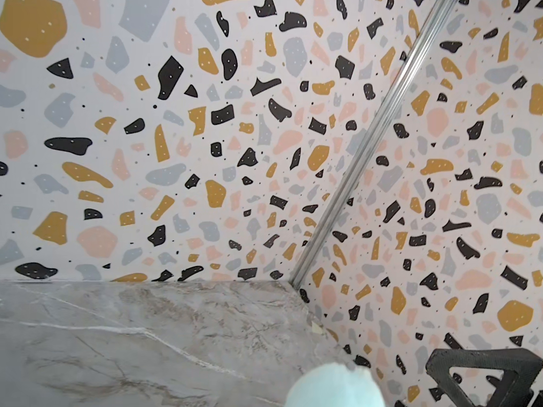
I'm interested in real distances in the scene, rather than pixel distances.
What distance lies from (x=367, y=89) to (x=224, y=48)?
0.348 metres

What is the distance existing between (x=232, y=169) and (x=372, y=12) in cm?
40.3

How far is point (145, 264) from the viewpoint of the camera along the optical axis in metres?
0.691

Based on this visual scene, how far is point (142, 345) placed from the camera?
538 mm

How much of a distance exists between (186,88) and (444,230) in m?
0.566

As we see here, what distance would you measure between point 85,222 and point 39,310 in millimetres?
137

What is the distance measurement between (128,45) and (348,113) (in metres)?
0.441

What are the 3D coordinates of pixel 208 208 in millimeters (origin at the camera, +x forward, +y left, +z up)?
(705, 116, -15)

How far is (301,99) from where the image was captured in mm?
696

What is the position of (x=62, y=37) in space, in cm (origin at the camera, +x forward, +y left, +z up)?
(49.1, 23.8, 18.0)

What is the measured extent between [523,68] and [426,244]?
1.293 ft

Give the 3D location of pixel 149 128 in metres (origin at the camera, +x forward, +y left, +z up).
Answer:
(0.586, 0.179, 0.102)

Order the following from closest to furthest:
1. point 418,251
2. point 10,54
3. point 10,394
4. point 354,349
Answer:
point 10,394 < point 10,54 < point 418,251 < point 354,349

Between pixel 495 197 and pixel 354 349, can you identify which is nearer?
pixel 495 197

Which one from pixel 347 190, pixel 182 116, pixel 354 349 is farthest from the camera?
pixel 347 190

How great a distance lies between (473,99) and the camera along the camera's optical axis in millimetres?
684

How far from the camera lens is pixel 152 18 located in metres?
0.524

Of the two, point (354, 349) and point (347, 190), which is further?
point (347, 190)

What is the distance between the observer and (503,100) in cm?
64.1

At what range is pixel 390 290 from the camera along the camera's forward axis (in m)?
0.748

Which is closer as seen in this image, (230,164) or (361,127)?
(230,164)

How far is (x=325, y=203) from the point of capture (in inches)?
34.65

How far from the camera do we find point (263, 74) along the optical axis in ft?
2.081
